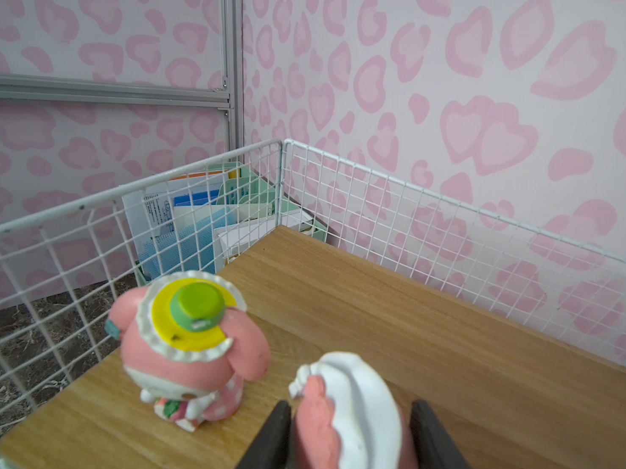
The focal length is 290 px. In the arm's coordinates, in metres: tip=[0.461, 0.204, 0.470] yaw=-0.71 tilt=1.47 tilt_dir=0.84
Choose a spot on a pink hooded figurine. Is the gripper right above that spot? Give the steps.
Pink hooded figurine: pixel (195, 347)
Spot straight below the gripper: (351, 417)
Error right in the picture ~ -0.053 m
Error up in the picture ~ 0.008 m
Picture right, in the arm's axes = (cos(yaw), sin(yaw)) = (cos(-0.71), sin(-0.71)) = (0.758, -0.652)
Picture up, in the arm's axes = (-sin(yaw), cos(yaw)) = (0.652, 0.758)
Move = error right * picture right + error up * picture up = -0.053 * (0.758, -0.652) + 0.008 * (0.652, 0.758) = (-0.035, 0.041) m
Goal = tip + move = (0.461, 0.204) + (-0.035, 0.041) = (0.426, 0.245) m
Length of the move = sqrt((-0.035)**2 + 0.041**2) = 0.054 m
Lined up (within 0.02 m)? 0.054 >= 0.02, so no
